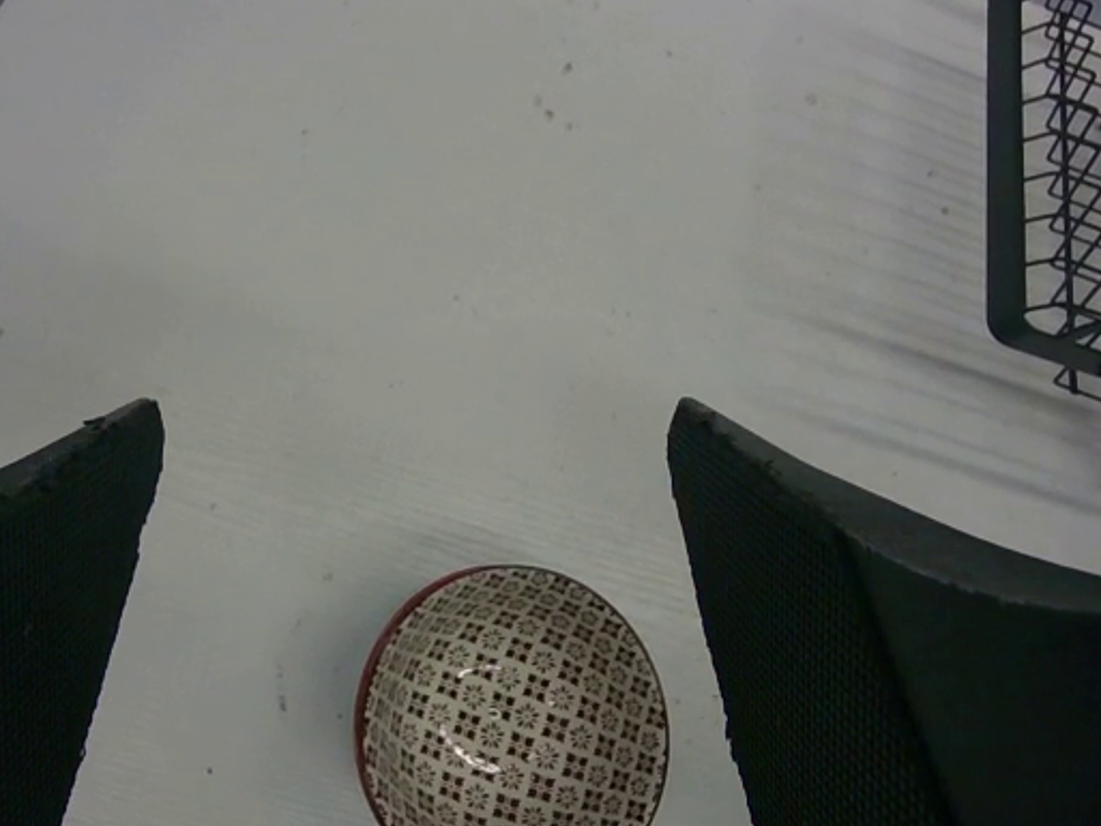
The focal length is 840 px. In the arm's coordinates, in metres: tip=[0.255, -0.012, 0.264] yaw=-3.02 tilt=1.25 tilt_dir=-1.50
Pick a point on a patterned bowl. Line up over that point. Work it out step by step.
Patterned bowl: at (511, 709)
Spot straight below the gripper: (329, 596)
Error right in the picture ≈ 0.079 m
Error up in the picture ≈ -0.047 m
Picture right, in the arm's axes = (cos(yaw), sin(yaw)) = (cos(-3.02), sin(-3.02)) = (-0.993, -0.121)
Picture up, in the arm's axes = (-sin(yaw), cos(yaw)) = (0.121, -0.993)
Move = error right × picture right + error up × picture up = 0.079 × (-0.993, -0.121) + (-0.047) × (0.121, -0.993) = (-0.084, 0.037) m
New position = tip + move = (0.255, -0.012) + (-0.084, 0.037) = (0.171, 0.025) m
Length of the move = √((-0.084)² + 0.037²) = 0.092 m
Lined up before moving (within 0.02 m)? 0.092 ≥ 0.02, so no
